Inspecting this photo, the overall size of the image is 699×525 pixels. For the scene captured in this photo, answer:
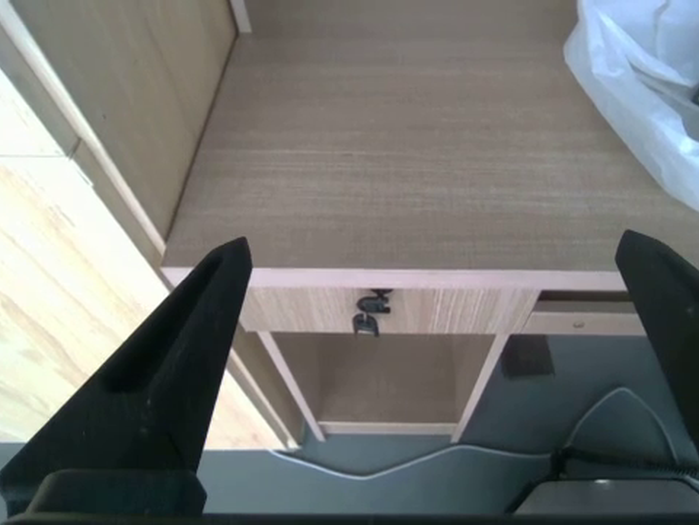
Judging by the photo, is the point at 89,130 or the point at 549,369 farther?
the point at 549,369

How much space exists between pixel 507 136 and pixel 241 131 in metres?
0.256

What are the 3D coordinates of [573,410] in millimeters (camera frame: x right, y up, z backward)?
(478, -318, -987)

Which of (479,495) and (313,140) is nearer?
(313,140)

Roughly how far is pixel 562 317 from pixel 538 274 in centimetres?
11.9

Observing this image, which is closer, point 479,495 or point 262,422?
point 262,422

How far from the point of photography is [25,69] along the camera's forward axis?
267mm

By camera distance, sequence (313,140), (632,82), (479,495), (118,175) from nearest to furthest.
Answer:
(118,175) < (632,82) < (313,140) < (479,495)

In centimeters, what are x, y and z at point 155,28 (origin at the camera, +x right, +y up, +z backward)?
(-15.0, 18.1, -38.7)

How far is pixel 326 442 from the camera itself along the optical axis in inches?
39.19

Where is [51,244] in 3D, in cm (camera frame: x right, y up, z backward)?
(-22.4, 1.3, -38.0)

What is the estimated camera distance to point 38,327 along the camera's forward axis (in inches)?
19.97

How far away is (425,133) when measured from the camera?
462mm

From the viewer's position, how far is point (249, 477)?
3.180ft

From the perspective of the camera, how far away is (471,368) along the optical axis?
2.387 ft

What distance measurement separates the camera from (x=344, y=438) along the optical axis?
3.274 feet

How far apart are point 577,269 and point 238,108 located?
13.95 inches

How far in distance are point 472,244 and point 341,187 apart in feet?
0.412

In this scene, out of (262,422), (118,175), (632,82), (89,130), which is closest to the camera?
(89,130)

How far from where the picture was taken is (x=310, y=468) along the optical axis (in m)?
0.968

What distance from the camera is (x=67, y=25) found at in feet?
0.944

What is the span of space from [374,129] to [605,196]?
0.721 feet

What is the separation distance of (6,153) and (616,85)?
43.6cm
